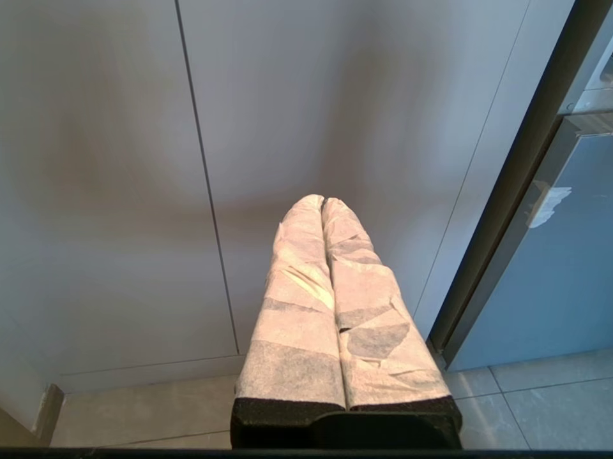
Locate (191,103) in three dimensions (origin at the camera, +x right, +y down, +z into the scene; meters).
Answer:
(-0.163, -0.177, 0.580)

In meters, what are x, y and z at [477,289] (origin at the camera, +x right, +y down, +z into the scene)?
(0.388, 0.138, 0.989)

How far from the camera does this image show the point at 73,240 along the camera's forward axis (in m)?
0.72

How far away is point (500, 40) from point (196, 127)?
44.3cm

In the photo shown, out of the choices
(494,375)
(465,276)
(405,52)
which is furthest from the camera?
(494,375)

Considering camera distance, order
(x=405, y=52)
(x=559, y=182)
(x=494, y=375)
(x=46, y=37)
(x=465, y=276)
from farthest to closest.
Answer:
(x=494, y=375) → (x=465, y=276) → (x=559, y=182) → (x=405, y=52) → (x=46, y=37)

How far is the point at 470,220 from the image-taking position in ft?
2.87

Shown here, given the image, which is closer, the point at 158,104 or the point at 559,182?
the point at 158,104

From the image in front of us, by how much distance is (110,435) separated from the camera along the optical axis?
106.6 centimetres

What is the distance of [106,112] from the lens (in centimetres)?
56.5

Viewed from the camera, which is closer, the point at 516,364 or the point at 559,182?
the point at 559,182

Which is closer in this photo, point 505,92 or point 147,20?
point 147,20

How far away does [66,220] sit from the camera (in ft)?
2.24

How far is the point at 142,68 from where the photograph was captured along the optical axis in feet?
1.74

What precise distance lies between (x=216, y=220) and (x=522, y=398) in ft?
3.31

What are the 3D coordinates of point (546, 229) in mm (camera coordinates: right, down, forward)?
(441, 0, 805)

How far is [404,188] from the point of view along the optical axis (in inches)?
30.52

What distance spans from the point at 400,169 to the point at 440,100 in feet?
0.44

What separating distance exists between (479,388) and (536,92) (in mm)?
844

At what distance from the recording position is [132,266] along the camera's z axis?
2.615 feet

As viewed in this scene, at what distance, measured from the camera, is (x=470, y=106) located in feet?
2.20

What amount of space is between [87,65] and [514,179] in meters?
0.73

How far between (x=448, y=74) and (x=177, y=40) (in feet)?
1.25
